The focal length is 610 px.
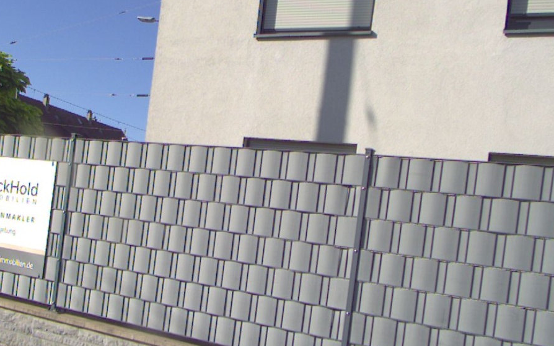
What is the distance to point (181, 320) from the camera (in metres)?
4.47

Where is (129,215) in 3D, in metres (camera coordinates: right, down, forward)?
(-1.19, 0.33, 4.79)

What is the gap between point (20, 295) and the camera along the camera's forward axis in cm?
508

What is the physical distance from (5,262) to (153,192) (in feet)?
5.50

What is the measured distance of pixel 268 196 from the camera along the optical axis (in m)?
4.38

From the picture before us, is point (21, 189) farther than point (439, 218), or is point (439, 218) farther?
point (21, 189)

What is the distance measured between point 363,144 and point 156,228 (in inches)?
198

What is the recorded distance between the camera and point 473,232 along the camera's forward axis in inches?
152

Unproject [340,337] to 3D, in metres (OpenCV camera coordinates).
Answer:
(0.41, 1.05, 4.05)

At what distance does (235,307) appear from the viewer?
4332 mm

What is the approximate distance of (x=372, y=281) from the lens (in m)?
4.05

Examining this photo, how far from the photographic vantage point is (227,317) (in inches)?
173

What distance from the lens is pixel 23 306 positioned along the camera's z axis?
5108mm

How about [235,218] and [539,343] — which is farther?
[235,218]

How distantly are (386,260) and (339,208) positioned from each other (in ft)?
1.50

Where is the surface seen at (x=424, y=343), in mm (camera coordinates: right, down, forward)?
(896, 1020, 3858)

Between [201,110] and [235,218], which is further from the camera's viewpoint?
[201,110]

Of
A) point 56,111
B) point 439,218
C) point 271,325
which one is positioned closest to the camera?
point 439,218

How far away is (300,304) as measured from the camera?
4149 mm

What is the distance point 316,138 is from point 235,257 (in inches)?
203

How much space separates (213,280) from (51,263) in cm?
157

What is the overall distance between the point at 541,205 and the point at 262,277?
1.77 metres

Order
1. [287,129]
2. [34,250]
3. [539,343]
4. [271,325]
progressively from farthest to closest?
[287,129], [34,250], [271,325], [539,343]
